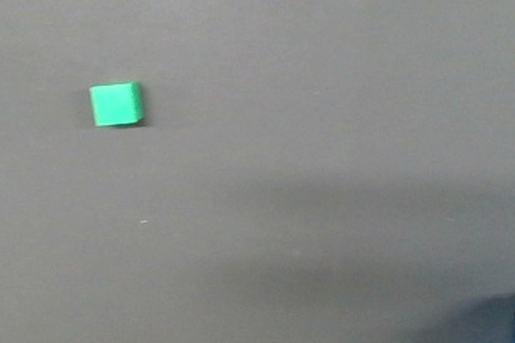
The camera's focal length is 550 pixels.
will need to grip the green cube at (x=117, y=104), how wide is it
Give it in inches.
1.7 inches

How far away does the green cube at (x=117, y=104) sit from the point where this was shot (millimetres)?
490 millimetres

